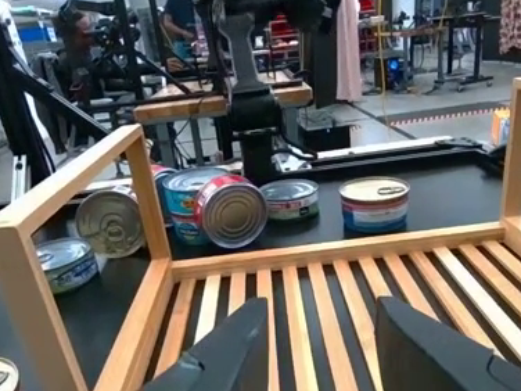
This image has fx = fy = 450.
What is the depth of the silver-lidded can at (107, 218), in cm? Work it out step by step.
Physical size ≈ 8.5 cm
Edges: (101, 192), (118, 257)
Size in the image = √((118 - 101)² + (257 - 192)²) = 67 px
Depth = focal length × physical size / size in the image = 450 × 8.5 / 67 = 57.1 cm
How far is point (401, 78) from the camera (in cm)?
446.0
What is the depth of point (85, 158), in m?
0.321
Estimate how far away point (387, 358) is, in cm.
9.5
